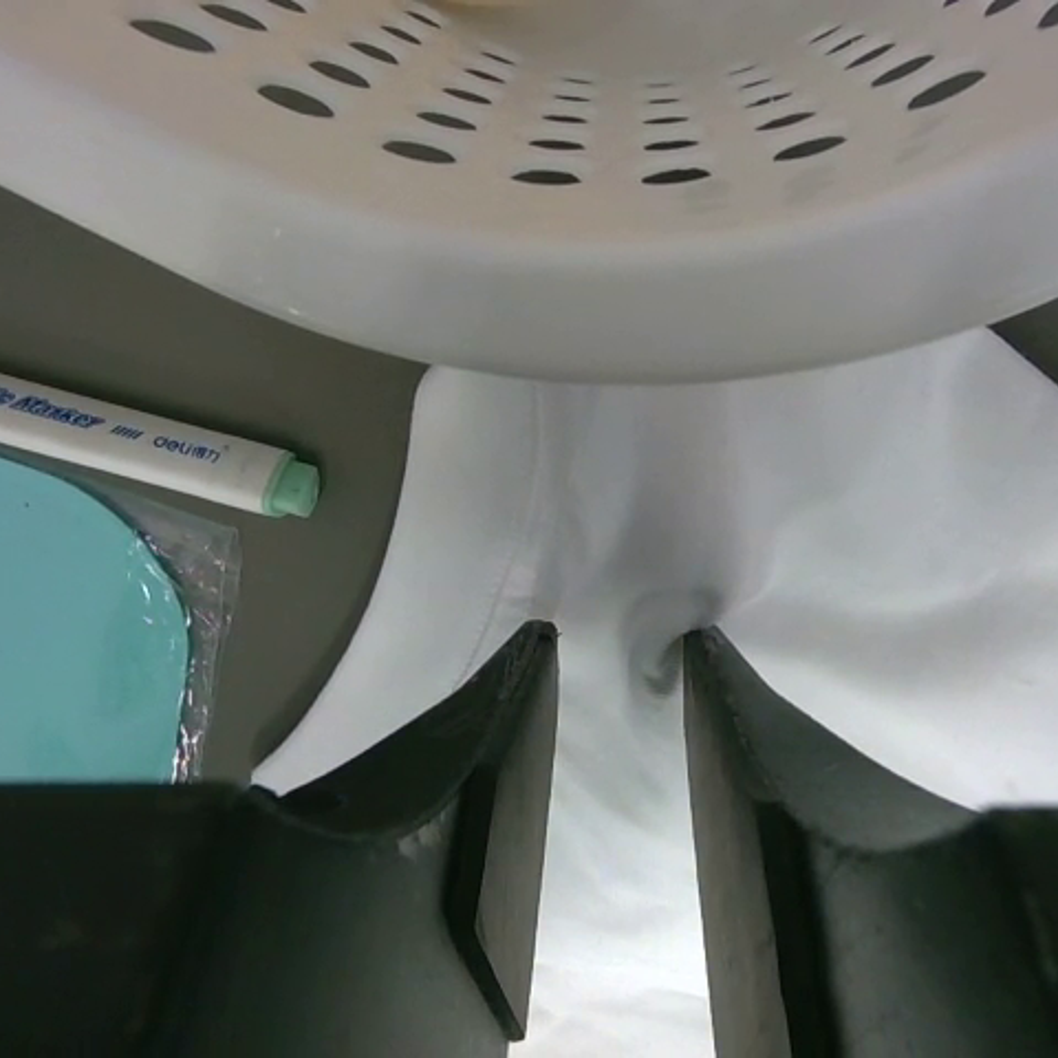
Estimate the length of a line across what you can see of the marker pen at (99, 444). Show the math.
True size: about 1.2 cm
Opposite edges: (93, 469), (111, 405)
Size in pixels = sqrt((111 - 93)^2 + (469 - 405)^2) = 66 px
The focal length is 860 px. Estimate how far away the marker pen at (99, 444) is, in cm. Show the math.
Distance = focal length * true size / size in pixels = 860 * 1.2 / 66 = 15.6 cm
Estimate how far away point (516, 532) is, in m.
0.165
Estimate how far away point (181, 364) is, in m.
0.160
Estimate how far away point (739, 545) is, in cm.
15.3
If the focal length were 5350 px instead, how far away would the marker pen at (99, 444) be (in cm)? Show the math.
Distance = focal length * true size / size in pixels = 5350 * 1.2 / 66 = 97.3 cm
